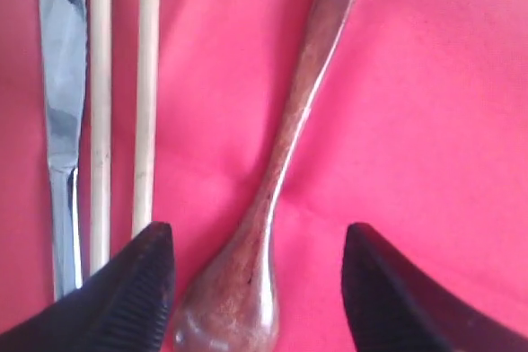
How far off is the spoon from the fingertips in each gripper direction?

Left: 0.012 metres, down: 0.047 metres, forward: 0.028 metres.

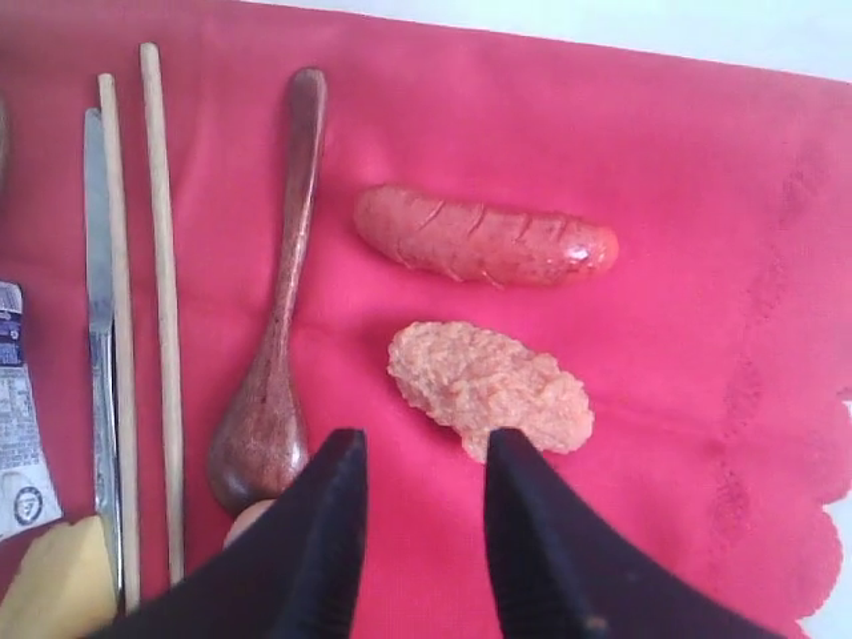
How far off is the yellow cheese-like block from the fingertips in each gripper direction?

Left: 0.131 metres, down: 0.112 metres, forward: 0.085 metres.

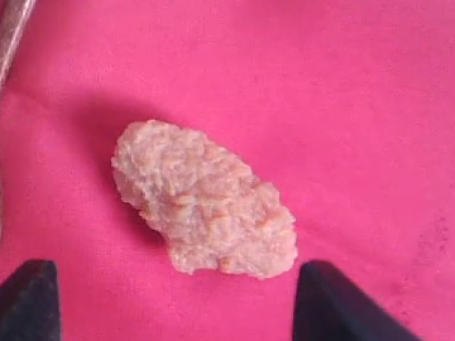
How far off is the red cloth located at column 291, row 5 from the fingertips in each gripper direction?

Right: 0.042 metres, up: 0.038 metres, forward: 0.124 metres.

